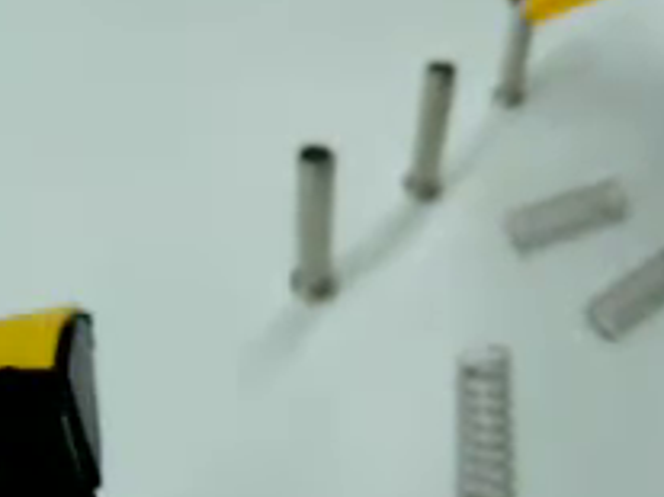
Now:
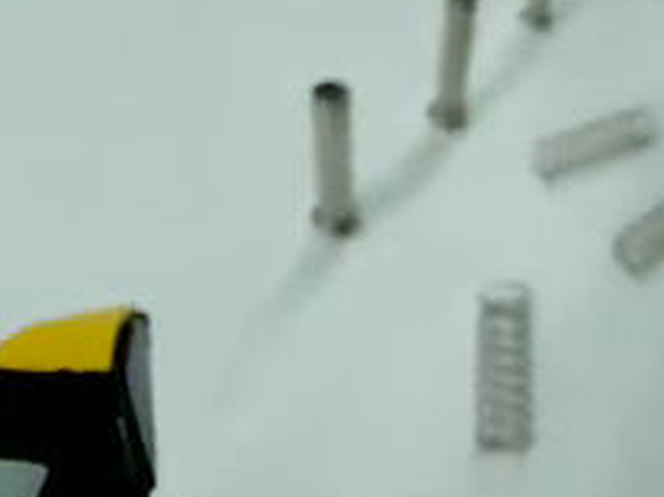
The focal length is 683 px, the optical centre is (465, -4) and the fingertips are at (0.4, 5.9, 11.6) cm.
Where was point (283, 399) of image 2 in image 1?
[264, 451]
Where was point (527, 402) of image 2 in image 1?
[508, 461]
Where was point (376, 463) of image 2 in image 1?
out of view
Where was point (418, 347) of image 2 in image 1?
[397, 407]
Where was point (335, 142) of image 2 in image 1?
[318, 205]
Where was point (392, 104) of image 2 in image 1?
[372, 172]
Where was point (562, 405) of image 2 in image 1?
[542, 465]
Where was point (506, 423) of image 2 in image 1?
[487, 481]
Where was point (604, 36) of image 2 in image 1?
[575, 113]
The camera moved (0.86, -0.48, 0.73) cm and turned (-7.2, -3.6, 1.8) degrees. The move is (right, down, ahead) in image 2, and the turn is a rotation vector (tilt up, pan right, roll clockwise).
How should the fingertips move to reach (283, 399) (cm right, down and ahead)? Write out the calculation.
Same point in image 1: (264, 451)
Lens distortion: too large to triangulate
Depth ~ 16.2 cm
Right of the camera ~ -5.1 cm
Down from the camera ~ 11.3 cm
Offset = (right, down, depth) - fingertips = (-5.1, 11.3, 16.2) - (0.4, 5.9, 11.6) = (-5.5, 5.4, 4.6) cm
If I closed now, would that point be between the fingertips? no
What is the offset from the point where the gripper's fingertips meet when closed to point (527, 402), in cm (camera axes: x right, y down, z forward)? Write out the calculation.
Same point in image 1: (508, 461)
Lens distortion: too large to triangulate
Depth ~ 16.9 cm
Right of the camera ~ 1.8 cm
Down from the camera ~ 11.6 cm
Offset = (right, down, depth) - fingertips = (1.8, 11.6, 16.9) - (0.4, 5.9, 11.6) = (1.4, 5.7, 5.3) cm
If I closed now, would that point be between the fingertips? no
